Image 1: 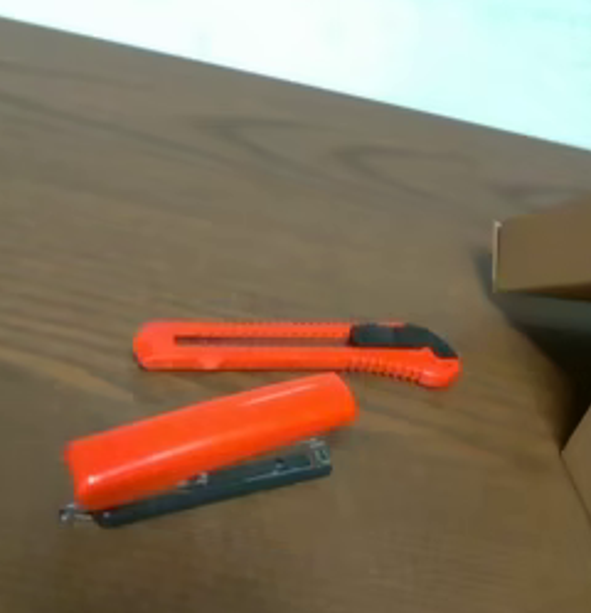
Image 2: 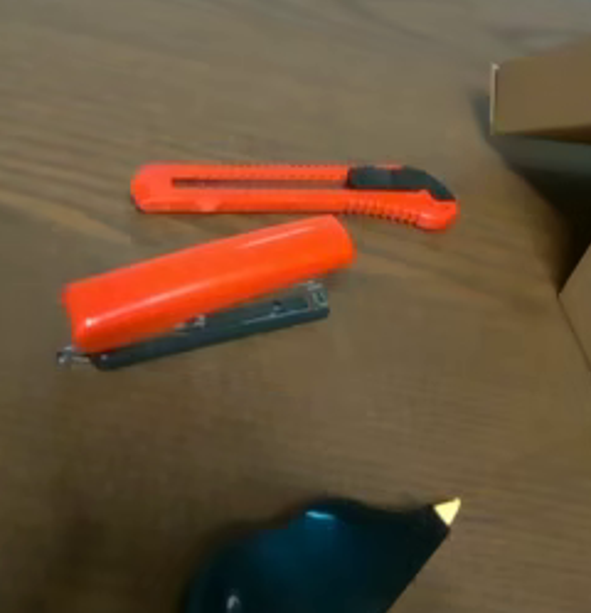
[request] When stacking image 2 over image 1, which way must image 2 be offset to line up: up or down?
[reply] Down.
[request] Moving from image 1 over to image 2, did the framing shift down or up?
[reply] Down.
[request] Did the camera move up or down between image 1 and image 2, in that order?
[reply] Down.
